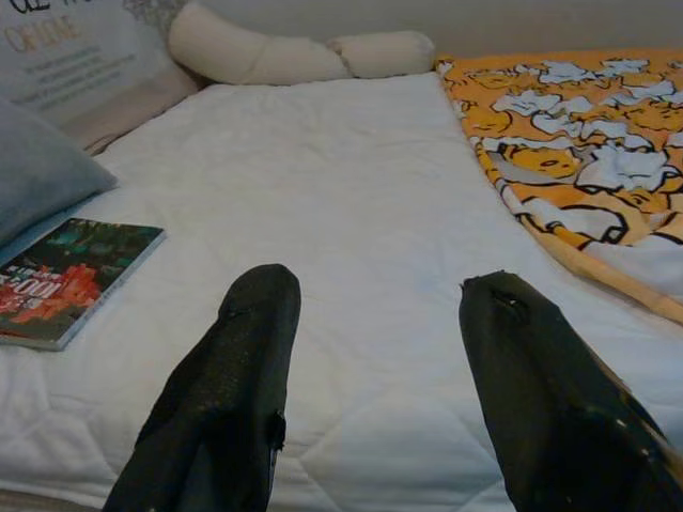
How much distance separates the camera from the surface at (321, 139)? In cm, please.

Somewhere near 82.1 cm.

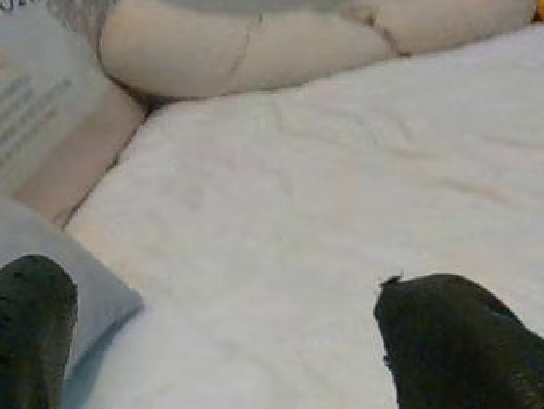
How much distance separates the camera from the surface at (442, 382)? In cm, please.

Somewhere near 8.3 cm.

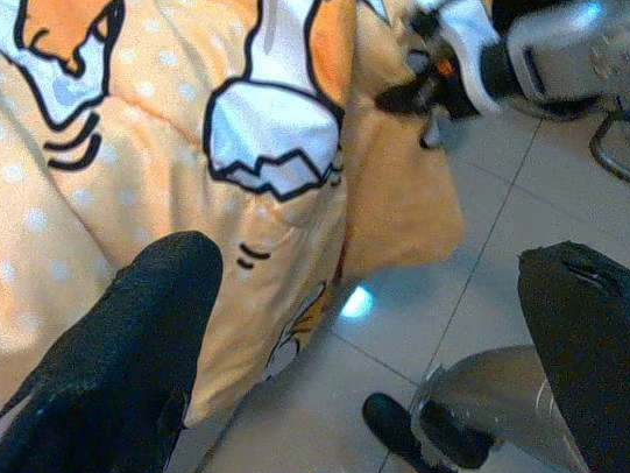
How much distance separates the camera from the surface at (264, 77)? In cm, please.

Somewhere near 33.5 cm.

